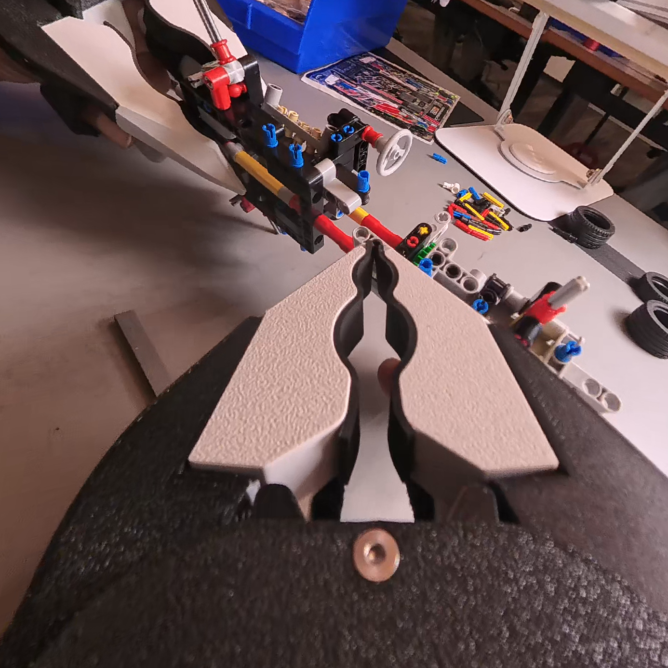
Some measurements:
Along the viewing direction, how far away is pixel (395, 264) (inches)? 4.5 inches
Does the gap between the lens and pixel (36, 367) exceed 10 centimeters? yep
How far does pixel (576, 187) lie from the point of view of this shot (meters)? 0.418 meters
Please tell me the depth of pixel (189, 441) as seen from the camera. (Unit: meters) 0.074 meters
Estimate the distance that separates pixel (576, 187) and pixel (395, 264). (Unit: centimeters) 43.7 centimeters
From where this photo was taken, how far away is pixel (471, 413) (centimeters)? 7.3 centimeters
